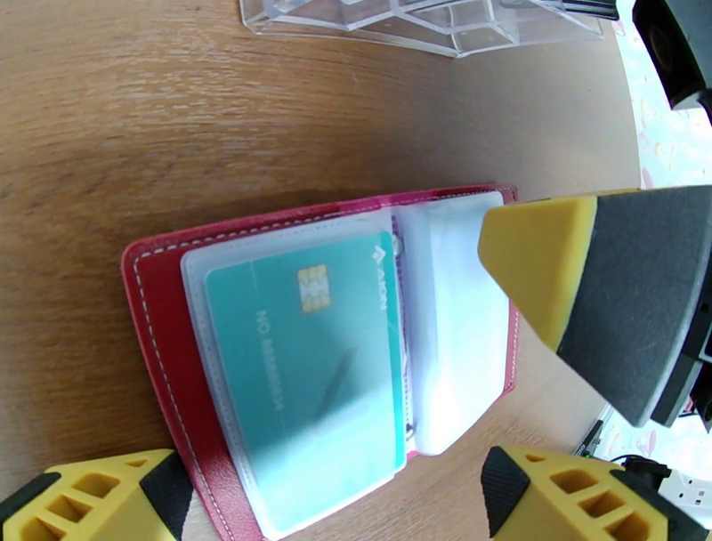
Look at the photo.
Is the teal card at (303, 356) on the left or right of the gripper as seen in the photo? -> left
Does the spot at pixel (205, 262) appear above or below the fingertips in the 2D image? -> Above
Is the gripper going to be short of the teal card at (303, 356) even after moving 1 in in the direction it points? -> No
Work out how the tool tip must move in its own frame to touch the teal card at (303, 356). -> Left 0.4 in, up 1.1 in and forward 0.5 in
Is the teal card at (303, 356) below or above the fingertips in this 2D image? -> Above
